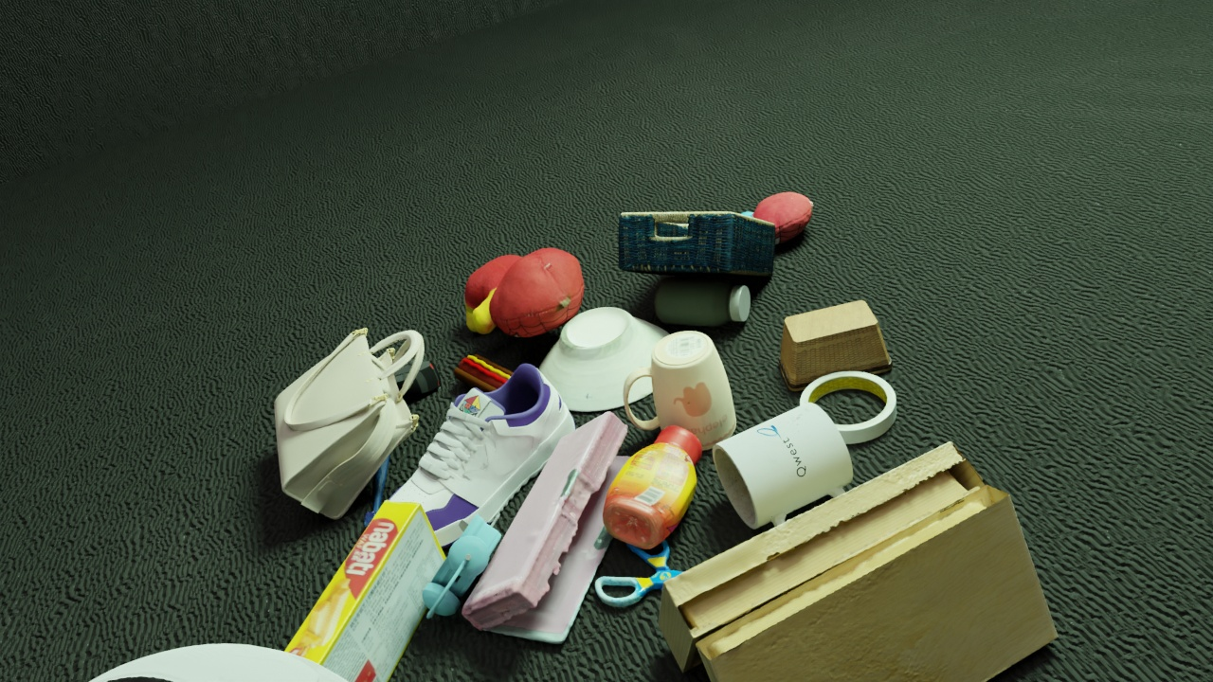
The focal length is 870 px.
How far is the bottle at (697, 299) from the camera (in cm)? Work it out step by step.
Edges: (654, 300), (751, 306)
Real size ≈ 11.9 cm
Apparent size = √((751 − 654)² + (306 − 300)²) = 97 px
Distance = focal length × real size / apparent size = 870 × 11.9 / 97 = 106.7 cm
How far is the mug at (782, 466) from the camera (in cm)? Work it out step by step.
Edges: (726, 493), (844, 438)
Real size ≈ 11.8 cm
Apparent size = √((844 − 726)² + (493 − 438)²) = 130 px
Distance = focal length × real size / apparent size = 870 × 11.8 / 130 = 79.0 cm
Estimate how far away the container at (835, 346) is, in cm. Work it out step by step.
Edges: (780, 364), (884, 340)
Real size ≈ 11.5 cm
Apparent size = √((884 − 780)² + (364 − 340)²) = 107 px
Distance = focal length × real size / apparent size = 870 × 11.5 / 107 = 93.5 cm
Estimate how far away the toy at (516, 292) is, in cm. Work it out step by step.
Edges: (464, 292), (583, 292)
Real size ≈ 15.3 cm
Apparent size = 583 − 464 = 119 px
Distance = focal length × real size / apparent size = 870 × 15.3 / 119 = 111.9 cm
